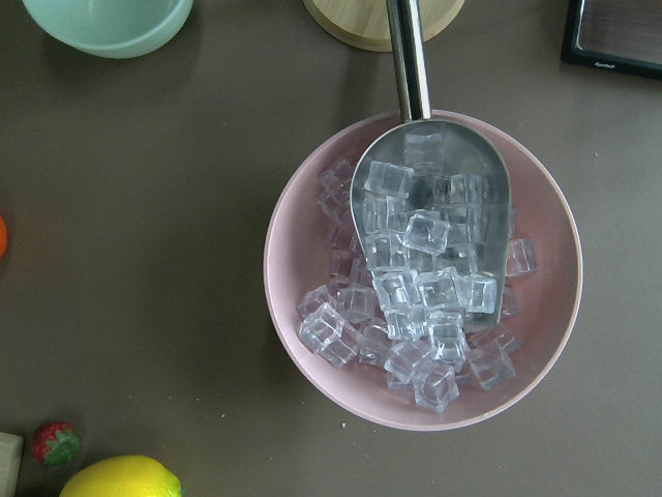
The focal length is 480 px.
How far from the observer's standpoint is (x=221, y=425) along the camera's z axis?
1.278 feet

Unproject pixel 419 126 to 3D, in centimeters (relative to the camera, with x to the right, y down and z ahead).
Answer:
(5.3, -7.3, 29.0)

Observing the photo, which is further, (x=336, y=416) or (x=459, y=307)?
(x=336, y=416)

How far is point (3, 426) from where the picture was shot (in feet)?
1.279

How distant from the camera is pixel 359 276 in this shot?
354 millimetres

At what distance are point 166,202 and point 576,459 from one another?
396mm

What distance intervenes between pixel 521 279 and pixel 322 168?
0.550 feet

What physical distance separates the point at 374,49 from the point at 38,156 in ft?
0.985

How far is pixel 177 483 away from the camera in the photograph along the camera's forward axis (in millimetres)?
364

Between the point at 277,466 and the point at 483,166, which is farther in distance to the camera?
the point at 277,466

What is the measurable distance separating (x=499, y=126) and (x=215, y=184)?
9.60 inches

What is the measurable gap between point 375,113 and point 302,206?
0.420ft

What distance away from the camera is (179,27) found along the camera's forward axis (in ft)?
1.241

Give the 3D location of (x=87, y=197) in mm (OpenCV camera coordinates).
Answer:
(-206, -42, 403)

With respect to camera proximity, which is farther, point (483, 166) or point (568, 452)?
point (568, 452)

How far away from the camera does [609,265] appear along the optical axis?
0.395 metres

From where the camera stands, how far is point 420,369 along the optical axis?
0.315m

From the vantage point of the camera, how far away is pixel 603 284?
39.4 centimetres

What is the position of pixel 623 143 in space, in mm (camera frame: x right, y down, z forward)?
(244, -87, 401)

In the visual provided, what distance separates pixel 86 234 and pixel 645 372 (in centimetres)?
47.5

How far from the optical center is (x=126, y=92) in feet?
1.342
